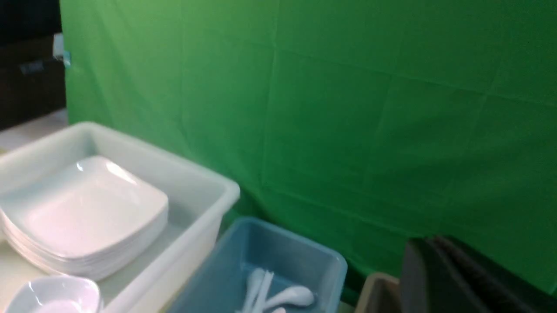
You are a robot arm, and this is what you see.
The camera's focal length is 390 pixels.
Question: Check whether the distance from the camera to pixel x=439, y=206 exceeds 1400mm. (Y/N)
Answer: N.

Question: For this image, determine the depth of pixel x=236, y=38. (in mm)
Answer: 676mm.

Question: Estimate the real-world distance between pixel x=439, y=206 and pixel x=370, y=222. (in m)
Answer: 0.120m.

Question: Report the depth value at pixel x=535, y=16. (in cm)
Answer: 50.6cm.

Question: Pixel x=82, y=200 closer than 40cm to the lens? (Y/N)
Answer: N.

